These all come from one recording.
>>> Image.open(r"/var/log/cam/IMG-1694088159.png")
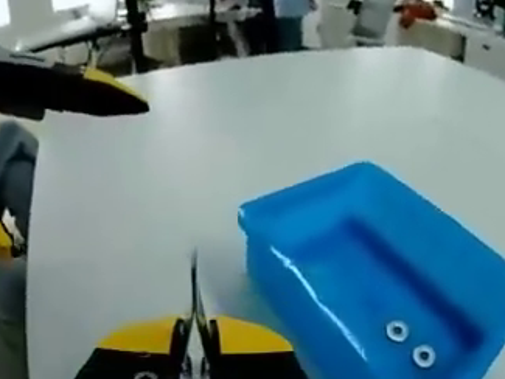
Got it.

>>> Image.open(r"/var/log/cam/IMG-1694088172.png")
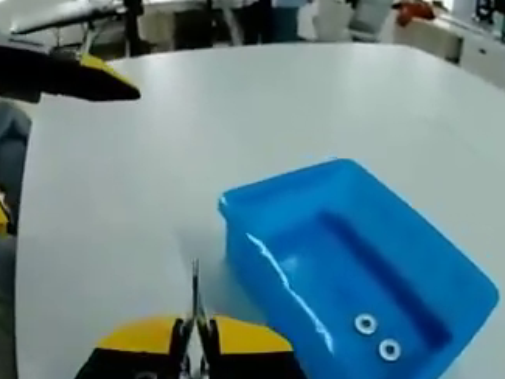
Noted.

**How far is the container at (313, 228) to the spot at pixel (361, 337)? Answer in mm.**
102 mm

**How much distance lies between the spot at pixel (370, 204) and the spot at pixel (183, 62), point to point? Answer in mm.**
509 mm

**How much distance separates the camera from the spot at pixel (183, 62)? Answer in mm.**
617 mm

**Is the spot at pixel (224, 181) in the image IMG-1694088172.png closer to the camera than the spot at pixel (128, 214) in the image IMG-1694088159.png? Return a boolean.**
false

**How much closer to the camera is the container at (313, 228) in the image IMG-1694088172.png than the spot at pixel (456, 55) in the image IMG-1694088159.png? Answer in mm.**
2190 mm

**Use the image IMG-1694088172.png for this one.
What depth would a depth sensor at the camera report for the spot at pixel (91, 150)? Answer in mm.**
340 mm

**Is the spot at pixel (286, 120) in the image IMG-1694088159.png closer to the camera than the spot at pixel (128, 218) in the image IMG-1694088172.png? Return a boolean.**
false

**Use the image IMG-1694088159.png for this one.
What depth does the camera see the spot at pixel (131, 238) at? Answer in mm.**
252 mm

